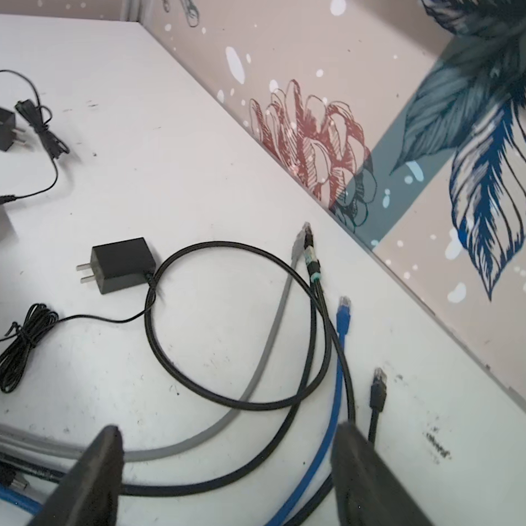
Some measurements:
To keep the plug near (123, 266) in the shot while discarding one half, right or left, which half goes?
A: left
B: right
B
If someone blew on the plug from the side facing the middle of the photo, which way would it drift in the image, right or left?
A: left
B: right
A
